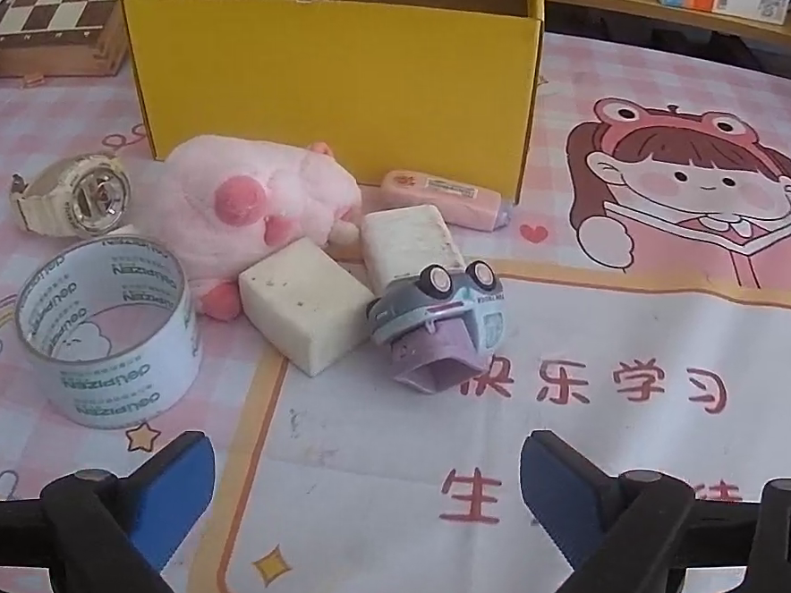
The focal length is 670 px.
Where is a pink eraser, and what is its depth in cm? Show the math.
Pixel: (444, 199)
Edges: (379, 185), (506, 215)
Size in the image = sqrt((506 - 379)^2 + (215 - 185)^2) = 130 px
Physical size ≈ 7.4 cm
Distance = focal length * physical size / size in the image = 670 * 7.4 / 130 = 38.1 cm
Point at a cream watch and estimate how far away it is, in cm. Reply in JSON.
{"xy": [72, 197], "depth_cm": 34.9}
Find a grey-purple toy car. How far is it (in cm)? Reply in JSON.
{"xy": [439, 320], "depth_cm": 27.2}
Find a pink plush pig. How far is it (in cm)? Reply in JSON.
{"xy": [251, 213], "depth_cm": 28.5}
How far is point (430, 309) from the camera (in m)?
0.27
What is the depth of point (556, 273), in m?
0.35
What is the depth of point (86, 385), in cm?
25.9
